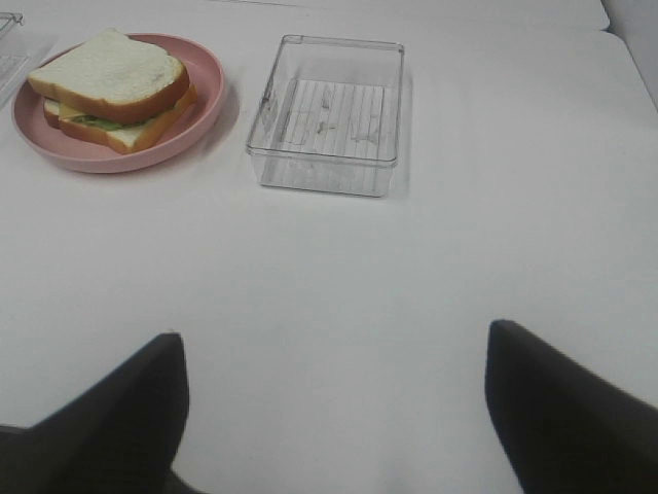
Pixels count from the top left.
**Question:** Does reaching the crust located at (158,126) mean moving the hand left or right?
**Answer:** Left.

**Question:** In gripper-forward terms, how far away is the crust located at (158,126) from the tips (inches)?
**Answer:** Approx. 15.9 inches.

